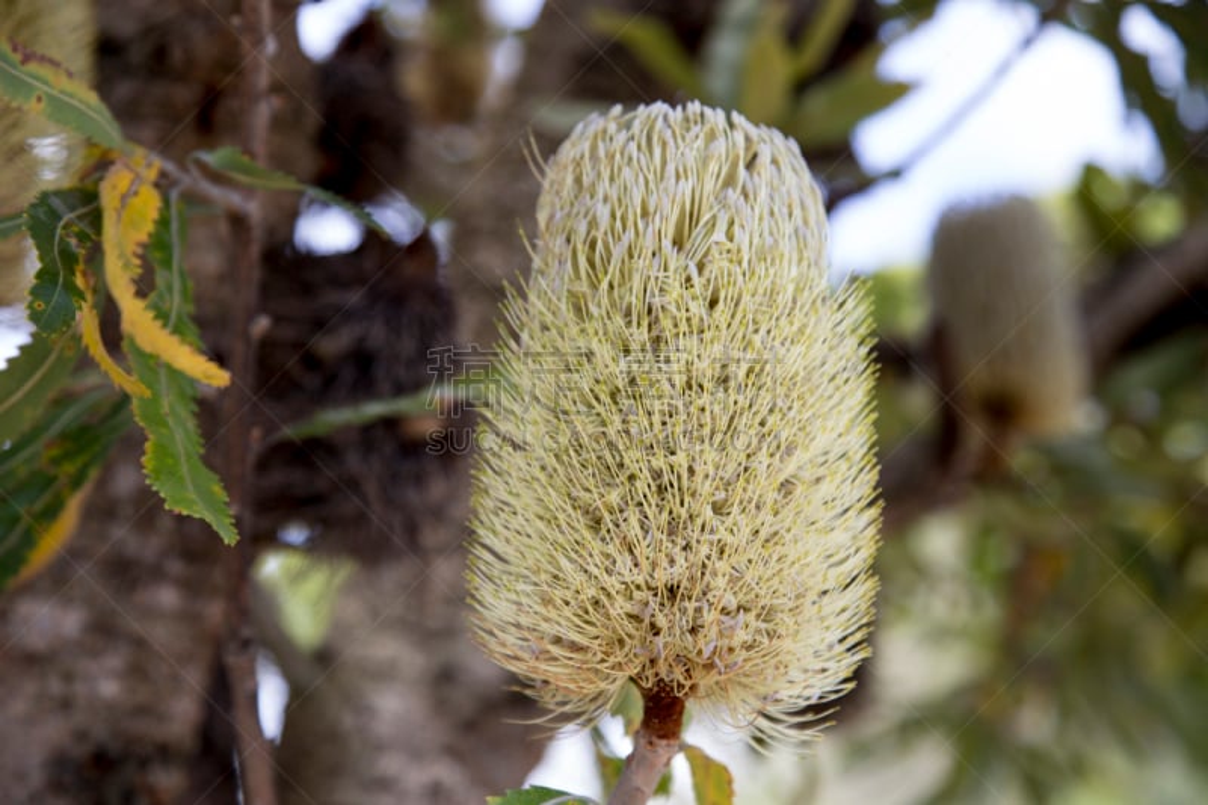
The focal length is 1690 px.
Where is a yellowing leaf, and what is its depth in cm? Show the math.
Pixel: (123, 266)
Endpoints: (114, 163), (183, 372)
Span in pixels = √((183 − 114)² + (372 − 163)²) = 220 px
Physical span ≈ 5.5 cm
Distance from the camera = focal length × physical span / span in pixels = 1690 × 5.5 / 220 = 42.2 cm
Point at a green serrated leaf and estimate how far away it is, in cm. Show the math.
Pixel: (174, 394)
Endpoints: (165, 207), (189, 515)
Span in pixels = √((189 − 165)² + (515 − 207)²) = 309 px
Physical span ≈ 7.5 cm
Distance from the camera = focal length × physical span / span in pixels = 1690 × 7.5 / 309 = 41.0 cm
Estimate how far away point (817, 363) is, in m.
0.387
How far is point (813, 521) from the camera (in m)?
0.385
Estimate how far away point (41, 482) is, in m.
0.489
